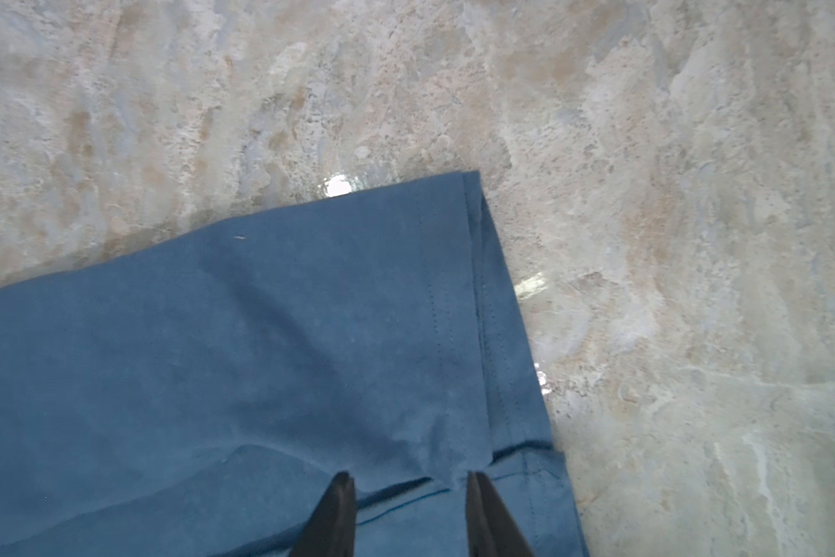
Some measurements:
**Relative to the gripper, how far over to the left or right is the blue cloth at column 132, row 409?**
5.0 inches left, roughly.

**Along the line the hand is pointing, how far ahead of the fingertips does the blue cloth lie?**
Around 2.5 inches to go.

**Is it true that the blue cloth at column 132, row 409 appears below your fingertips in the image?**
No.

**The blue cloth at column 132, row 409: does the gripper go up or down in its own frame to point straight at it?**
The gripper should go down.

